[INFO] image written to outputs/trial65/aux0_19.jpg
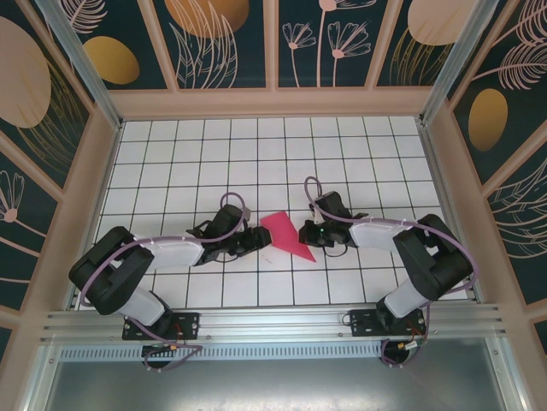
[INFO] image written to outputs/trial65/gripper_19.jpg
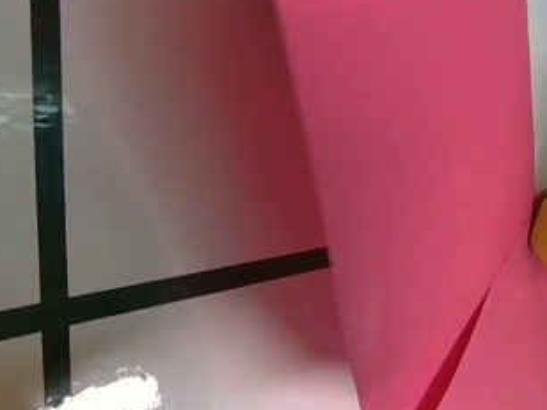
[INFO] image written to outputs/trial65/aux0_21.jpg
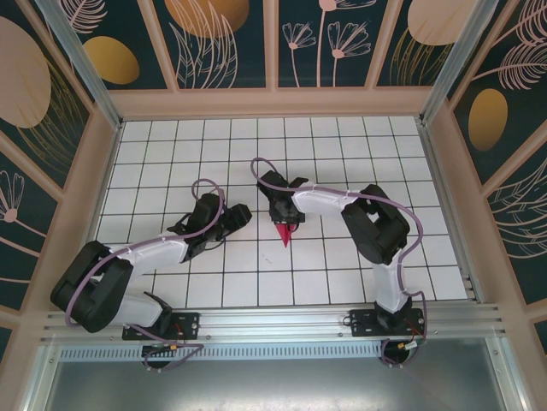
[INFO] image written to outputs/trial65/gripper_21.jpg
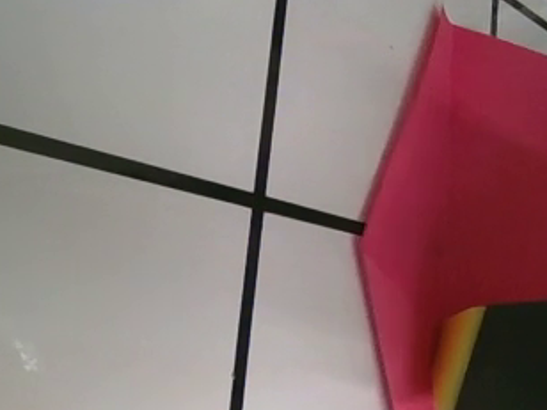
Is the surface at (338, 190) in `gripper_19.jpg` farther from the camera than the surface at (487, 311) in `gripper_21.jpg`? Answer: no
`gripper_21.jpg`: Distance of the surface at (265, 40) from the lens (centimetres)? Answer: 18.1
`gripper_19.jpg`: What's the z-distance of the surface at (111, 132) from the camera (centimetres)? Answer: 9.7
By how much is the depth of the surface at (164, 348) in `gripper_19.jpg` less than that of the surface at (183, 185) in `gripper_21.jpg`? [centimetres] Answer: 5.4
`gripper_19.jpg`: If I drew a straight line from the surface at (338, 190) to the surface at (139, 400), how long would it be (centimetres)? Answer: 4.4
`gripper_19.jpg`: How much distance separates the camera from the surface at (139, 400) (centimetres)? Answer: 10.6
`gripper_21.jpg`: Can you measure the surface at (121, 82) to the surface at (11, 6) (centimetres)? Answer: 2.7
